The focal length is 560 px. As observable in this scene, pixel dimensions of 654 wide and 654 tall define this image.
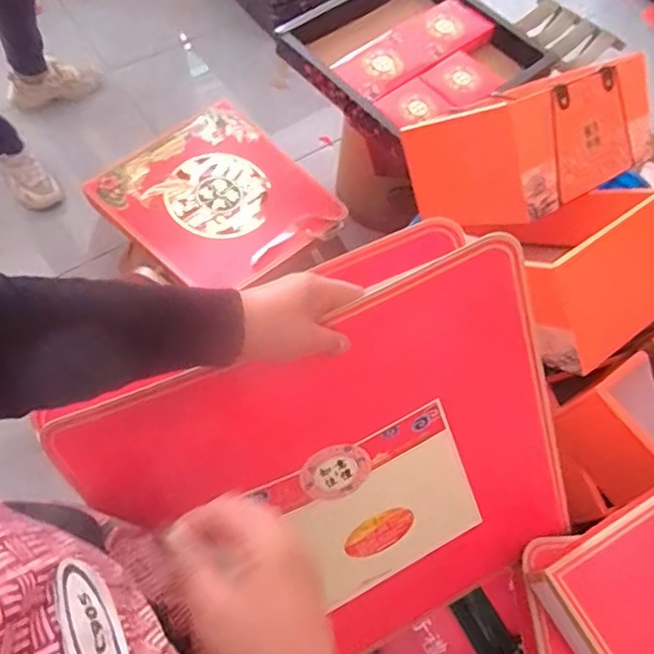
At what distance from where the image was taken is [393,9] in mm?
1313

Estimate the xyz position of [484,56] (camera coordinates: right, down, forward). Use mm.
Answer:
(352, -603, 1246)

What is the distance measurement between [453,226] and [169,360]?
265 millimetres

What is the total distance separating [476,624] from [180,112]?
1.64 metres

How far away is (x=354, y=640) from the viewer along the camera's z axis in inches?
25.82

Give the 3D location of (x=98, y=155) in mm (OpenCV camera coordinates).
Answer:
(-707, -529, 1725)

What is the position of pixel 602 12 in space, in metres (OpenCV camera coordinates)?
(1.032, -1.176, 2.093)

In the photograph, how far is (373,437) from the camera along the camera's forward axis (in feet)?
1.65

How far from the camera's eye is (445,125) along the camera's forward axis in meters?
0.89

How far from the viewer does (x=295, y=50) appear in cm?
116.3

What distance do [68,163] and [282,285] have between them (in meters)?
1.58

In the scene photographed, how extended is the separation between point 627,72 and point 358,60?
499 millimetres

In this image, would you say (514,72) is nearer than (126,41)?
Yes

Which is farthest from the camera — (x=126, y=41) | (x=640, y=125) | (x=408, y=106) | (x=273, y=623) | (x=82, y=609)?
(x=126, y=41)

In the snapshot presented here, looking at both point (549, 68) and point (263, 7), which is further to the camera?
point (263, 7)

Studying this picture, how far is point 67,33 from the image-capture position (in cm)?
167.9

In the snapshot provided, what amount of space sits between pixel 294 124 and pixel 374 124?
3.585 ft

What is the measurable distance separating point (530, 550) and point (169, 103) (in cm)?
164.8

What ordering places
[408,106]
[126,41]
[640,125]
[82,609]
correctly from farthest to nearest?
[126,41], [408,106], [640,125], [82,609]

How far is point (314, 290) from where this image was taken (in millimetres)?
401

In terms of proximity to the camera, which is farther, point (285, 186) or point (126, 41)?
point (126, 41)

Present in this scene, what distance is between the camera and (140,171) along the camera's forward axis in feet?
4.23

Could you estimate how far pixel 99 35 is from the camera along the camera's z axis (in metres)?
1.69
